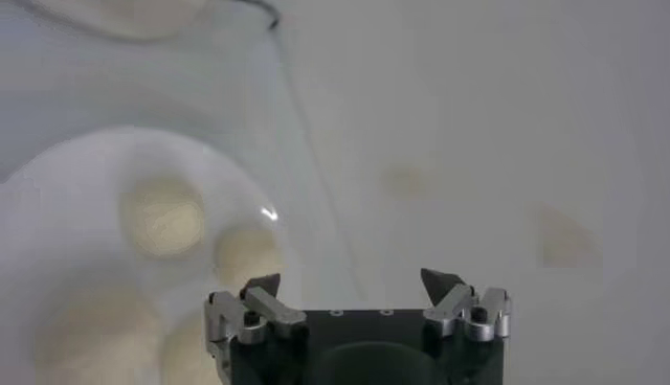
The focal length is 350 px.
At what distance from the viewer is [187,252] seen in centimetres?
35.8

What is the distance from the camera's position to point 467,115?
503 millimetres

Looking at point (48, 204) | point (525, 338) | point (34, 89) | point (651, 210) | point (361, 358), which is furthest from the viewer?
point (525, 338)

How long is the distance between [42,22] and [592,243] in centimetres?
65.7

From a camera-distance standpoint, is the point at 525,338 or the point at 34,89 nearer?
the point at 34,89

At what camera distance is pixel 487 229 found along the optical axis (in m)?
0.50

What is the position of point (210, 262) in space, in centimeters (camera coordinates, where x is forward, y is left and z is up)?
(37.6, 13.9, -6.9)

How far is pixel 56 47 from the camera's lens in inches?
12.62

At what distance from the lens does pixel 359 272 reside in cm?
61.1

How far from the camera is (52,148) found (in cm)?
29.1

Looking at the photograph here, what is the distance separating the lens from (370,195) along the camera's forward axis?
588 mm

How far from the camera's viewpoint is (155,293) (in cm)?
31.6

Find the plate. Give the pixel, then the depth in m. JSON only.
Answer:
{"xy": [42, 198], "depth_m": 0.260}

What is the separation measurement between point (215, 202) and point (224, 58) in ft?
0.81

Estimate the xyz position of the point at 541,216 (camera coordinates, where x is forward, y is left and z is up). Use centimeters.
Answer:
(46.8, -27.9, -2.3)

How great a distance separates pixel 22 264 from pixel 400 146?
0.47 meters

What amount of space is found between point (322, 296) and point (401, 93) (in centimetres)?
33.9
